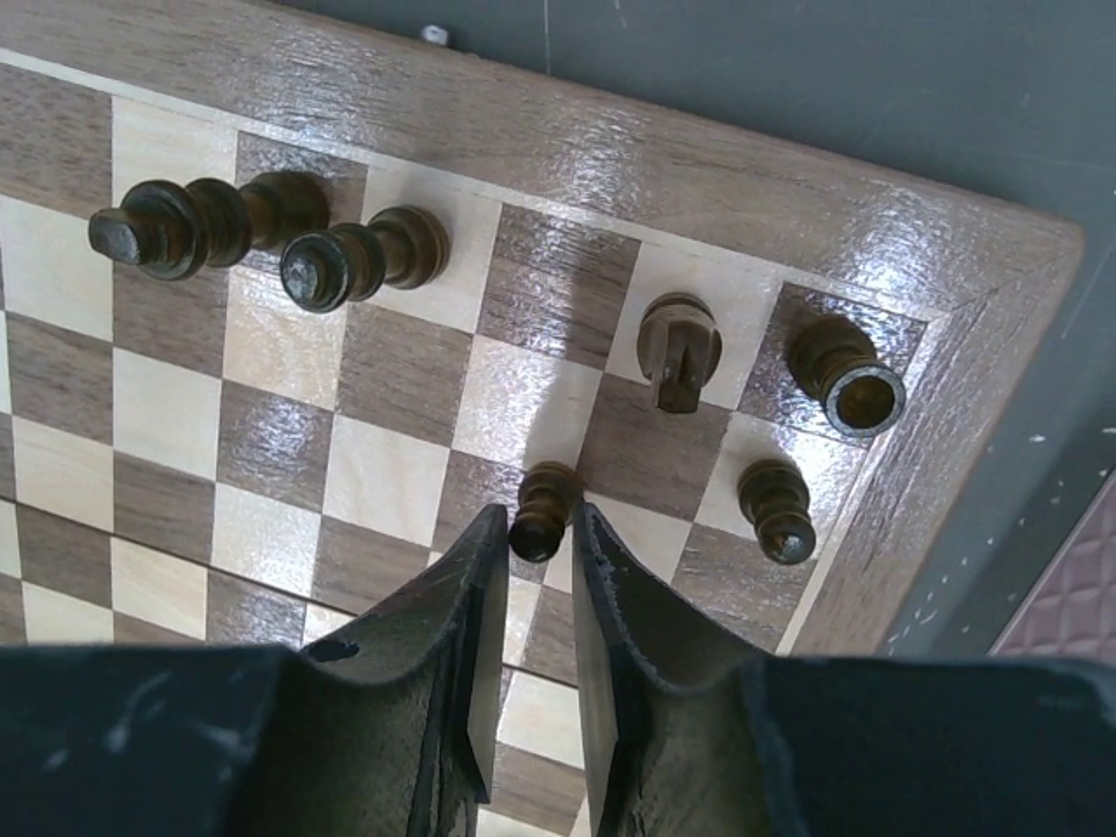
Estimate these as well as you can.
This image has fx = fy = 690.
> Give the depth of the dark pawn at (171, 231) relative to the camera. A rough figure will do. Write numbers in words.
Eleven centimetres
> Depth reading at the board? A rough figure will do. Write numbers in words.
Eighteen centimetres
